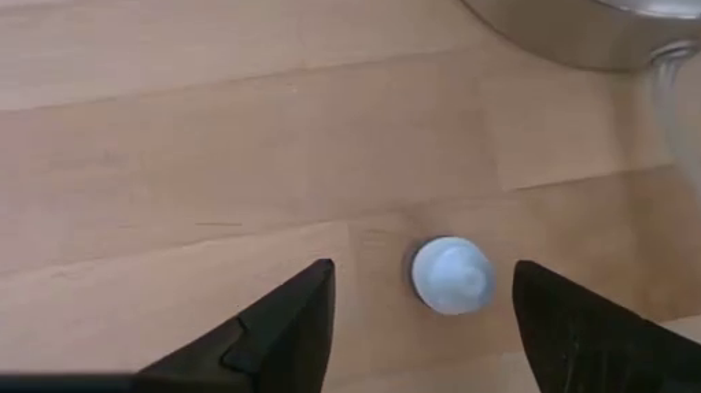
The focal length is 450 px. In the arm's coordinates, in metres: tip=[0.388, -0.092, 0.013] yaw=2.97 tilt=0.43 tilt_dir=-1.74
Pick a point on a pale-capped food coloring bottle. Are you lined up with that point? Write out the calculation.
Pale-capped food coloring bottle: at (453, 275)
Where the gripper would land: (435, 279)
Gap right in the image ≈ 0.003 m
Gap up in the image ≈ 0.001 m
Image right, in the arm's axes = (cos(yaw), sin(yaw)) = (cos(2.97), sin(2.97)) = (-0.985, 0.171)
Image up, in the arm's axes = (-sin(yaw), cos(yaw)) = (-0.171, -0.985)
Move = gap right × image right + gap up × image up = 0.003 × (-0.985, 0.171) + 0.001 × (-0.171, -0.985) = (-0.003, 0.000) m
New position = tip + move = (0.388, -0.092) + (-0.003, 0.000) = (0.385, -0.092) m
Distance to move = √((-0.003)² + 0.000²) = 0.003 m
Lined up (within 0.02 m)? 0.003 < 0.02, so yes
